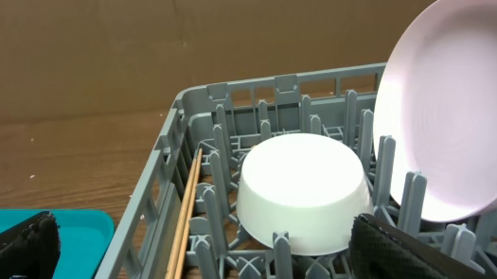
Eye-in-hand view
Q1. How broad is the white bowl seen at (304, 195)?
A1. 10.2 cm

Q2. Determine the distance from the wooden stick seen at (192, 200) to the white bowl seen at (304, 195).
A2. 15.7 cm

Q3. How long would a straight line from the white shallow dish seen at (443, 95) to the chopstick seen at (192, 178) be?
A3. 26.8 cm

